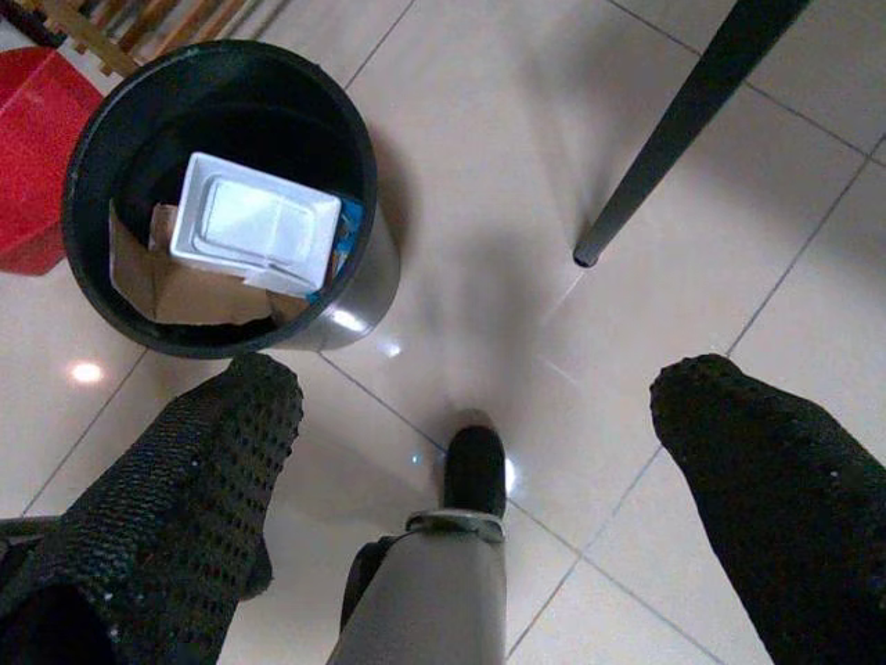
Q: Judging by the image, how wide do you think the white container at (259,227) is?
[A] 0.051m [B] 0.414m [C] 0.206m [D] 0.103m
A: D
Q: Tell me how long the white container at (259,227) is, end to end.
[A] 0.622m [B] 0.301m [C] 0.146m [D] 1.281m
A: C
Q: The white container at (259,227) — depth?
[A] 0.554m [B] 0.258m
A: A
